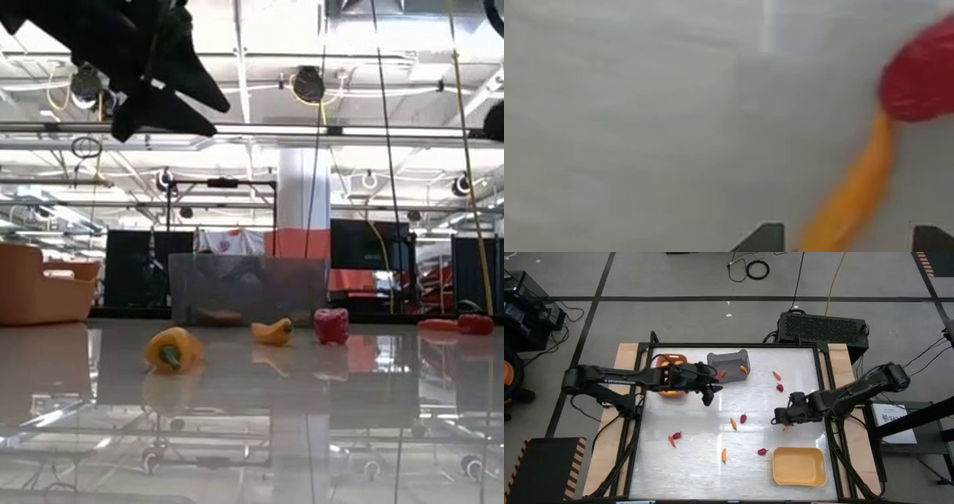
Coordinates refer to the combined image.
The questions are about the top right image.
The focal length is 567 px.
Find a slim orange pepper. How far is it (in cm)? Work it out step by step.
Position in the image: (849, 207)
Opposite edges: (837, 188), (874, 211)
Size in the image = √((874 - 837)² + (211 - 188)²) = 44 px
Real size ≈ 1.3 cm
Distance = focal length · real size / size in the image = 567 · 1.3 / 44 = 16.8 cm
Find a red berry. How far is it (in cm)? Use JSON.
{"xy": [952, 65], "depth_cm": 15.1}
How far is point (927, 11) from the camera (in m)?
0.17
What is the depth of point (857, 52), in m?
0.17
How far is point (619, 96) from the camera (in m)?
0.19
